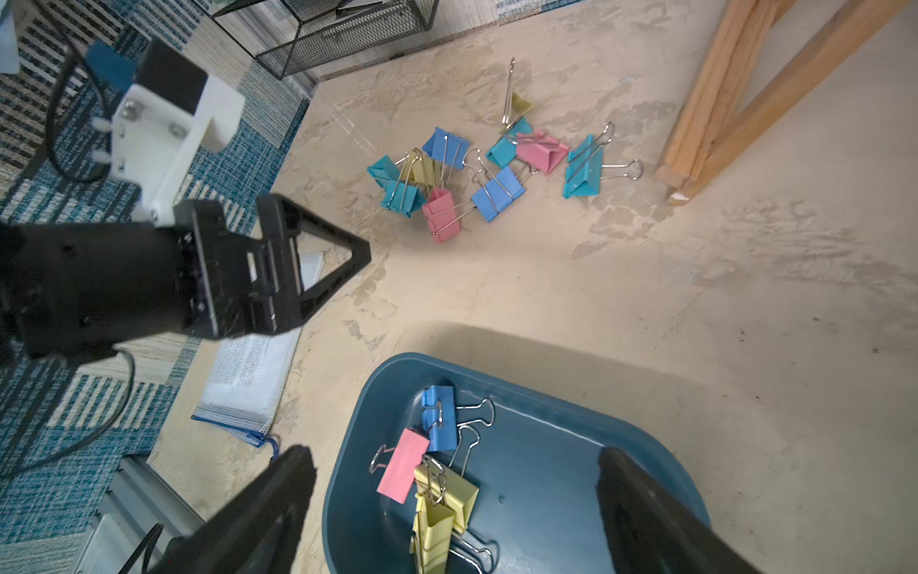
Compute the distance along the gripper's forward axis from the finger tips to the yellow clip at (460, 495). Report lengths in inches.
approximately 3.8 inches
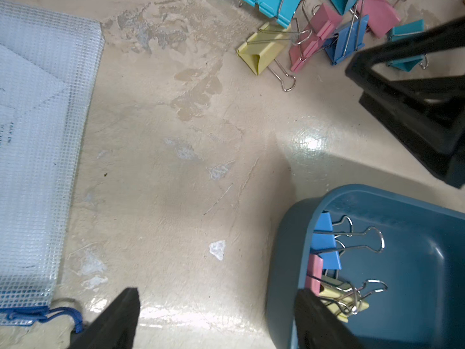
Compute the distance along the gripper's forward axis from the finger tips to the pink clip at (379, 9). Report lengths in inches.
approximately 9.7 inches
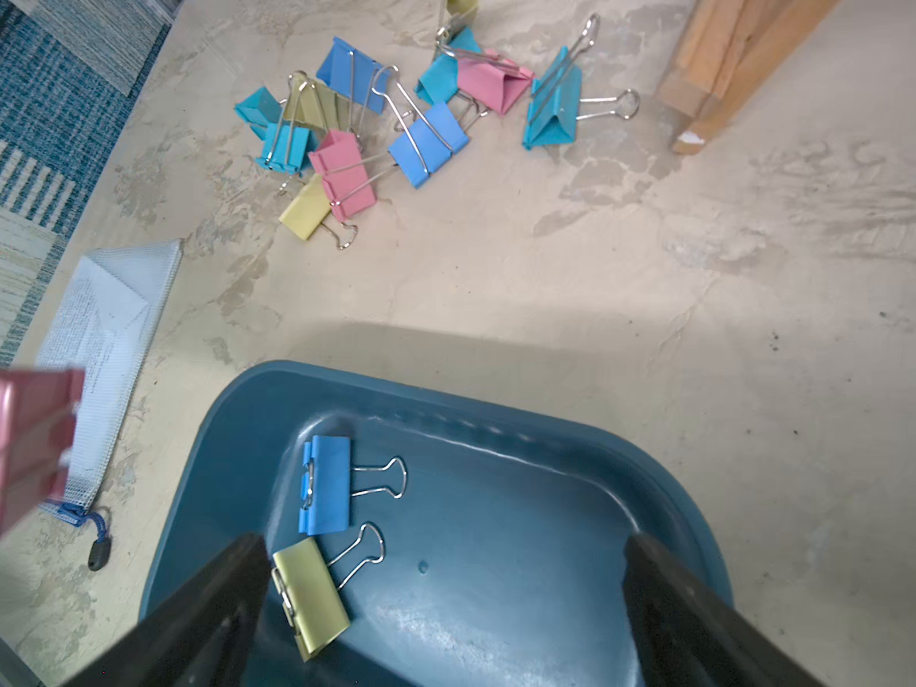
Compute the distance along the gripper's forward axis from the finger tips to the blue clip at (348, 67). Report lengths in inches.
approximately 11.5 inches
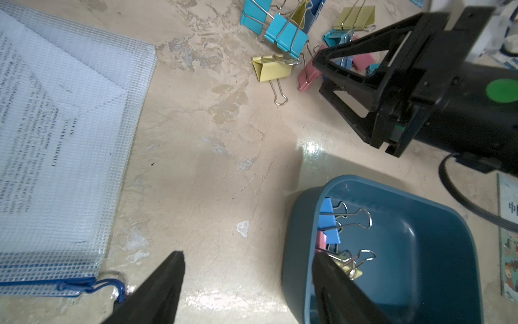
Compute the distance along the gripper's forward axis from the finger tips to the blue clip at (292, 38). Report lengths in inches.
approximately 7.8 inches
